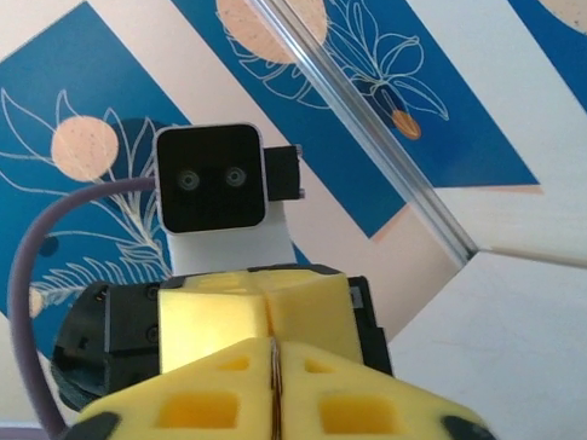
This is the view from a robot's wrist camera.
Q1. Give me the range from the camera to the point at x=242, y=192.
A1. 7.4 inches

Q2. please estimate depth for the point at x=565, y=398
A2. 20.0 inches

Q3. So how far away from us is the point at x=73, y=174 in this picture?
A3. 28.9 inches

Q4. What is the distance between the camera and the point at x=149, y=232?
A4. 30.2 inches

